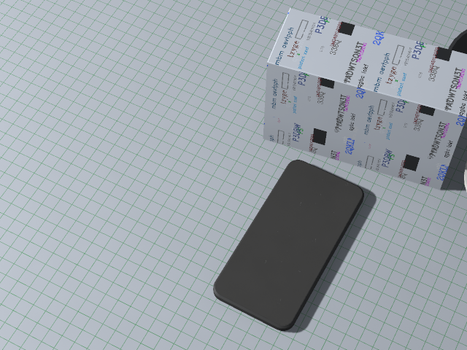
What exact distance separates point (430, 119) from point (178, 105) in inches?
9.32

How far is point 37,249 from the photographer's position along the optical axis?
0.77m

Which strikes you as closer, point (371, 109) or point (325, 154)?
point (371, 109)

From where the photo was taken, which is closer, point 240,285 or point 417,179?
point 240,285

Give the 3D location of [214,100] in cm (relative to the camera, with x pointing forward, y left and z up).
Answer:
(84.8, 1.8, 6.7)

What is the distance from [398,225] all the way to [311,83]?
5.66 inches

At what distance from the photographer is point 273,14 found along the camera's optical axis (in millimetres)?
903

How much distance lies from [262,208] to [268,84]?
10.4 cm

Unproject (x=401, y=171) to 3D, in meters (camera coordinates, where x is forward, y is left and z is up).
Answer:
(0.795, -0.143, 0.003)

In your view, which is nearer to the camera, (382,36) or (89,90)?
(382,36)

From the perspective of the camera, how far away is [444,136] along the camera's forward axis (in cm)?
73.7

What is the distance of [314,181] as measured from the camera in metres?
0.79

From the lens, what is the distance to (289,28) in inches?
29.64

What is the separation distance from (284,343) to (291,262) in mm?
67

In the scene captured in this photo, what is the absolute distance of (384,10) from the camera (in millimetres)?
907

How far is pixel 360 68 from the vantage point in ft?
2.40

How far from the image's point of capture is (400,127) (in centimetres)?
74.6
